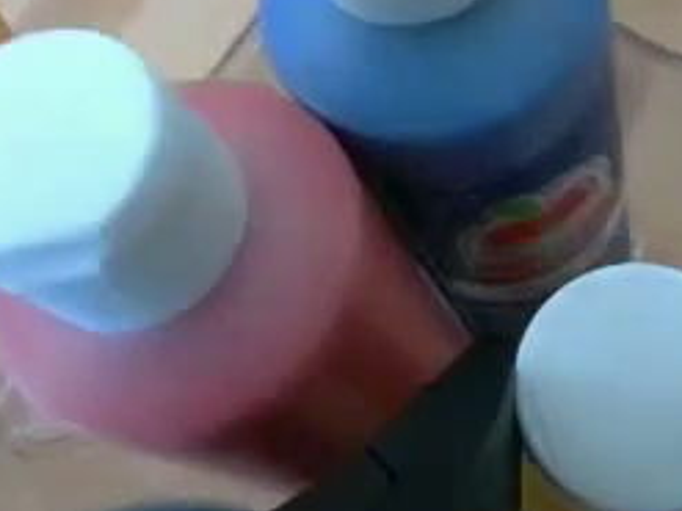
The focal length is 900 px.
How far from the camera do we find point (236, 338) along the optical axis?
0.357 feet

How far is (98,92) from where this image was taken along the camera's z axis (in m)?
0.094

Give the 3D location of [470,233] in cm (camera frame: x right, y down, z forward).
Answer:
(2.1, -0.3, 14.2)

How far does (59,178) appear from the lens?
3.60 inches

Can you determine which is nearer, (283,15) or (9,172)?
(9,172)

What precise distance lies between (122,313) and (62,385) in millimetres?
16

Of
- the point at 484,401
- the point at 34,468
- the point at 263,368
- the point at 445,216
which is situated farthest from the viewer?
the point at 34,468

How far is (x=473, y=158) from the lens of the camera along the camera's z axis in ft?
0.397

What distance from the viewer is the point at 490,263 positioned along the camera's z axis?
0.497ft

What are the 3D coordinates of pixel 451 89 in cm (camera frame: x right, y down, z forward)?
(1.4, -2.1, 11.5)

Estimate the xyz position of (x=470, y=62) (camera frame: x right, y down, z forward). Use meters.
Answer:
(0.017, -0.025, 0.114)

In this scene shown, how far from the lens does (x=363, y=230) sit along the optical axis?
0.383 feet

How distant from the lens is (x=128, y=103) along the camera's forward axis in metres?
0.093

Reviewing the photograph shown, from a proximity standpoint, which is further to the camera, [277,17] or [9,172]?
[277,17]

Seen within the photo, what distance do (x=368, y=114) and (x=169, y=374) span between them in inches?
1.59

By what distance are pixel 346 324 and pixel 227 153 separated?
25mm

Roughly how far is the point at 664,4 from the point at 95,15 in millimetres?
196

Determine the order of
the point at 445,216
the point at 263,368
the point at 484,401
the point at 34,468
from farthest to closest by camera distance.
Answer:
the point at 34,468 → the point at 445,216 → the point at 263,368 → the point at 484,401

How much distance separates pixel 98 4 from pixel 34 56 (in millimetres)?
252

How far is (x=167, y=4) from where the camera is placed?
1.070 ft

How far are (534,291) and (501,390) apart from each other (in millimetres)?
77

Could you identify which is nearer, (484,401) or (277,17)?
(484,401)

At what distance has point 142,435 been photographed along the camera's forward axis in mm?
112
